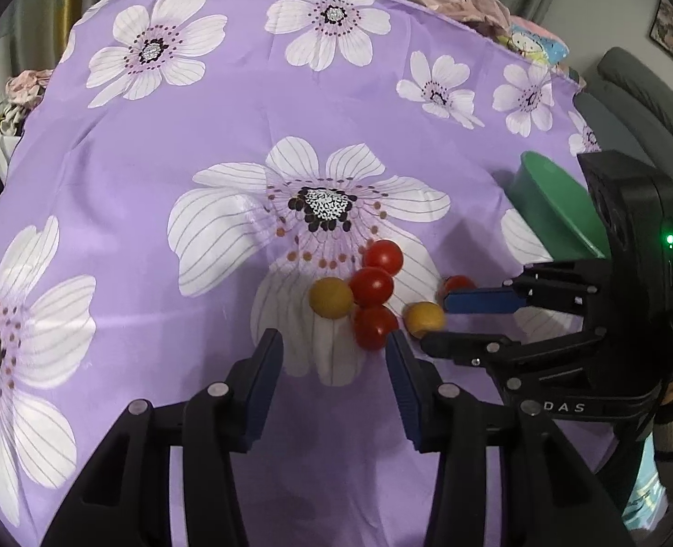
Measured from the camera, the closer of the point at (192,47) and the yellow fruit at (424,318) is the yellow fruit at (424,318).
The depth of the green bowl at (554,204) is 21.1 cm.
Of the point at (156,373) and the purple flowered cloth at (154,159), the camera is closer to the point at (156,373).
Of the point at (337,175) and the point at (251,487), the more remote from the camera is the point at (337,175).
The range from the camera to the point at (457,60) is 46.7 cm.
